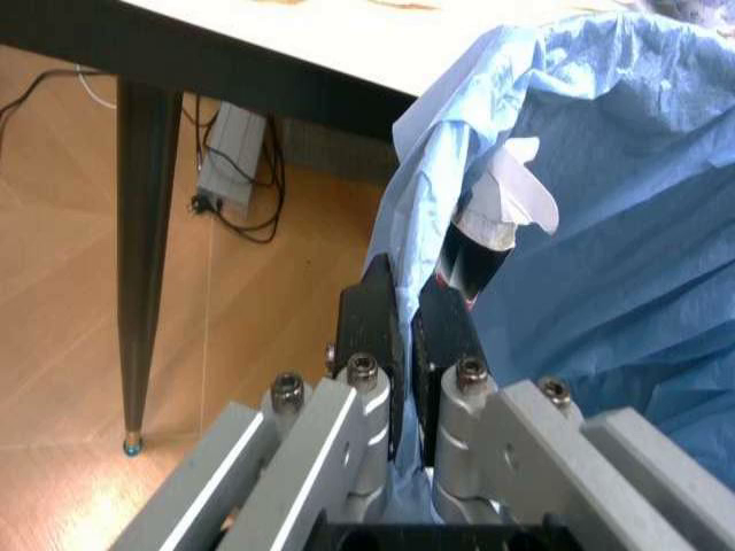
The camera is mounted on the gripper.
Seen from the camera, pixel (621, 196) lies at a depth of 0.188 m.
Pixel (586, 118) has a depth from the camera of 0.167 m.
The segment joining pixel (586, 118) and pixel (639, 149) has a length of 0.033 m.
